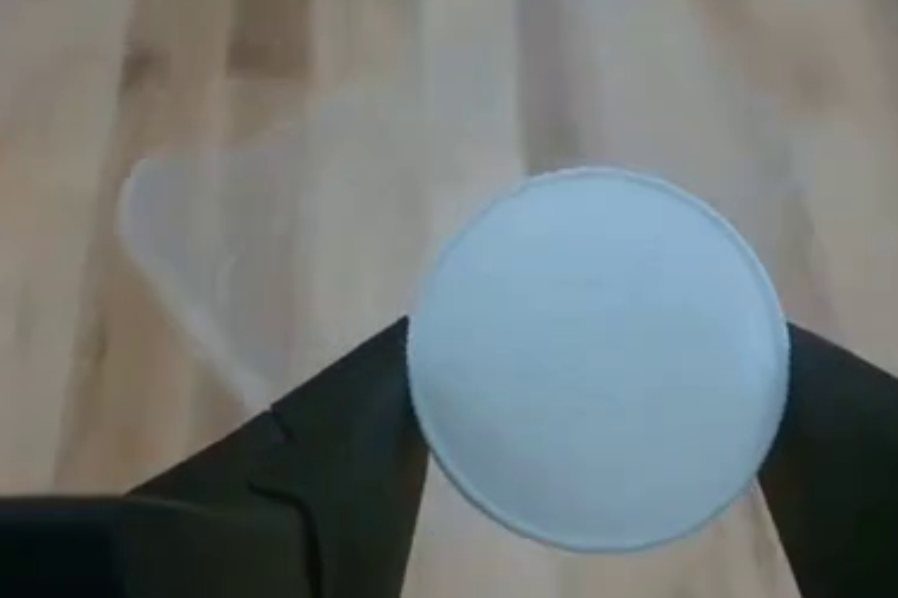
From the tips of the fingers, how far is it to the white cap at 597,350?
2.0cm

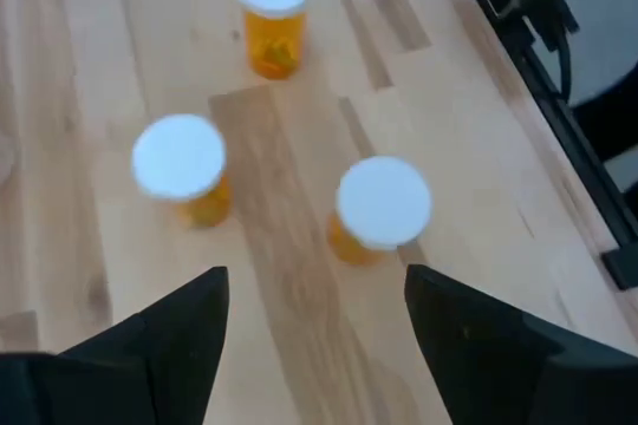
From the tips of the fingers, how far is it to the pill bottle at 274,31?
18.5cm

